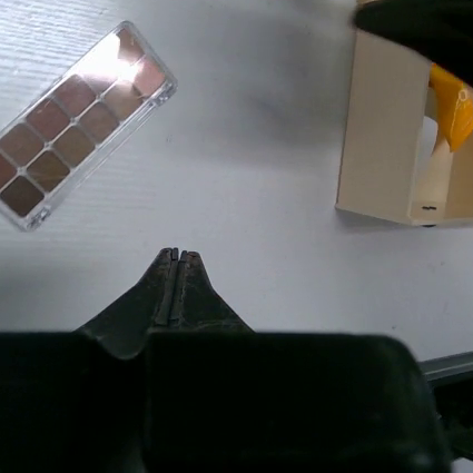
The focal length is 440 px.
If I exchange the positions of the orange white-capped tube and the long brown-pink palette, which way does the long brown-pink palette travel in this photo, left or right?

right

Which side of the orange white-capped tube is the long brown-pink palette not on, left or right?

right

